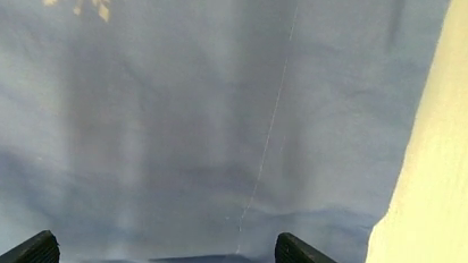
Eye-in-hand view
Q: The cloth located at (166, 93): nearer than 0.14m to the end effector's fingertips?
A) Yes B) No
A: A
